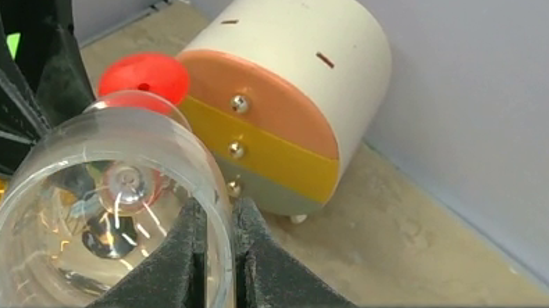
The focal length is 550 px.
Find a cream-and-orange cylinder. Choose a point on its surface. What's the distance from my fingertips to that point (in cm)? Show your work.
Where the fingertips would meet: at (220, 205), depth ≈ 15.0 cm
Cream-and-orange cylinder: at (291, 70), depth ≈ 54.3 cm
Ahead = object depth − fingertip depth = 54.3 − 15.0 = 39.3 cm
Right of the fingertips ≈ 6.7 cm
Down from the fingertips ≈ -9.3 cm
Distance = √(ahead² + right² + down²) = √(39.3² + 6.7² + (-9.3)²) = 40.9 cm
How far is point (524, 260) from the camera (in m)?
0.69
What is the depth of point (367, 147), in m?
0.80
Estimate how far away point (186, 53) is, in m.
0.58
